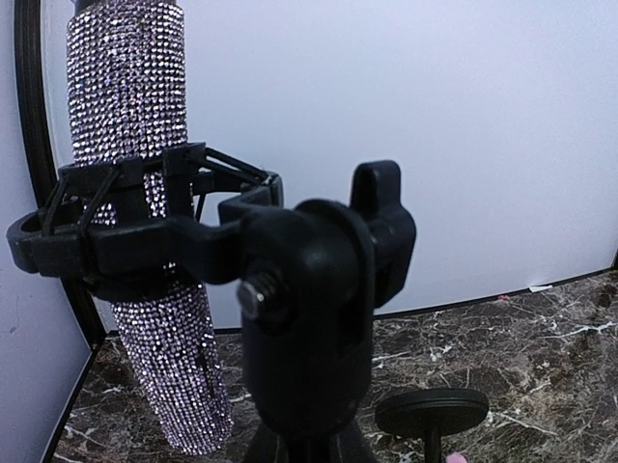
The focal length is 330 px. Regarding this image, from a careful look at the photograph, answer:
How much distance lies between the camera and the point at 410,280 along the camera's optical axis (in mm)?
510

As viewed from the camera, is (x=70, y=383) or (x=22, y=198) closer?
(x=22, y=198)

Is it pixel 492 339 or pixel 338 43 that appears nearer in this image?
pixel 338 43

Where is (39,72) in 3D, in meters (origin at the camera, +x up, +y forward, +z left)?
(0.220, 0.317, 0.359)

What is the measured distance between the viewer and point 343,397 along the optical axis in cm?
5.2

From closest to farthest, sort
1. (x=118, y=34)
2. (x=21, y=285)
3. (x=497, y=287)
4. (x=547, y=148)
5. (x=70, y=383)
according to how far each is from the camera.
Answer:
(x=118, y=34) < (x=21, y=285) < (x=70, y=383) < (x=547, y=148) < (x=497, y=287)

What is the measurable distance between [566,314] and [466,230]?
0.26m

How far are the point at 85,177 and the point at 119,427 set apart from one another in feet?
1.22

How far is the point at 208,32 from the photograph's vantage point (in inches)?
13.49

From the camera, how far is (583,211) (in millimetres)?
511

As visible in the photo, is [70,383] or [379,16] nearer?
[379,16]

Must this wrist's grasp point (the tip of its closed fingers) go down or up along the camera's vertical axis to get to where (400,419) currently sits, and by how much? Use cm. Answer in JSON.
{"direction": "down", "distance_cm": 11.1}

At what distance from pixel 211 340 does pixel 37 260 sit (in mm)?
73

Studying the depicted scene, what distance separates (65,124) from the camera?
0.36 m

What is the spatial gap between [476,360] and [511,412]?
0.326 ft

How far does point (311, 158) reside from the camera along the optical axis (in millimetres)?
420

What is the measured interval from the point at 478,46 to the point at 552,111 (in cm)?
19.0

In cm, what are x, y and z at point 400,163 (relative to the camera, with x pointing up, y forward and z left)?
(9.6, 43.5, -13.6)

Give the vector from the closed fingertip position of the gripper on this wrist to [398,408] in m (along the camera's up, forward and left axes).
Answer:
(-0.097, 0.158, -0.081)

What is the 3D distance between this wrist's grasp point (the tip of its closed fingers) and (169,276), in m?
0.06

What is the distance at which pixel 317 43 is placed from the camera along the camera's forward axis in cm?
36.3

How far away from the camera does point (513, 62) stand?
389mm

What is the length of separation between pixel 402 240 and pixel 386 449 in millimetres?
46

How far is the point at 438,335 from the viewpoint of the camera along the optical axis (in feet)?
1.48

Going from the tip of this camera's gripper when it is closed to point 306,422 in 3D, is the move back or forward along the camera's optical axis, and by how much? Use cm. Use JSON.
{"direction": "back", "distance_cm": 4.1}

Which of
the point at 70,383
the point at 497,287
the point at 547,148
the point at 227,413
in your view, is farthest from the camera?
the point at 497,287

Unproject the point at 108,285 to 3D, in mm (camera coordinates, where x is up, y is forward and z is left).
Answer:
(-14, 79, 52)
